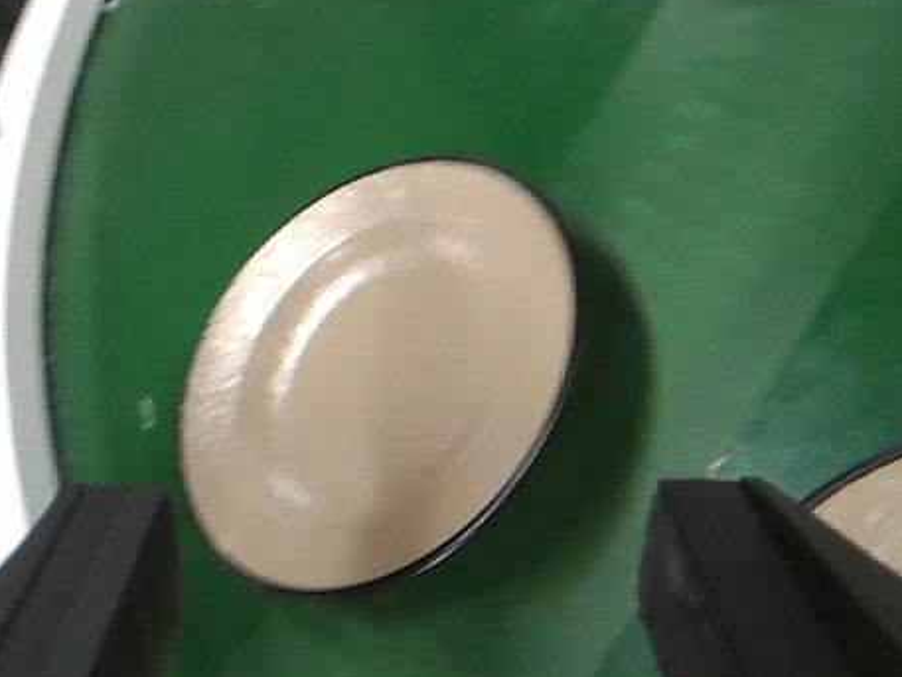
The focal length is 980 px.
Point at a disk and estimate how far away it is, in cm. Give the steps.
Pixel: (377, 374)
Edge pixels: (229, 561), (525, 191)
Size in the image = sqrt((525 - 229)**2 + (561 - 191)**2) = 474 px
Actual size ~ 21.2 cm
Depth = focal length * actual size / size in the image = 980 * 21.2 / 474 = 43.8 cm
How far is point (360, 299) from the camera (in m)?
0.488
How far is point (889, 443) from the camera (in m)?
0.347
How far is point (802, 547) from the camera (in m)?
0.099
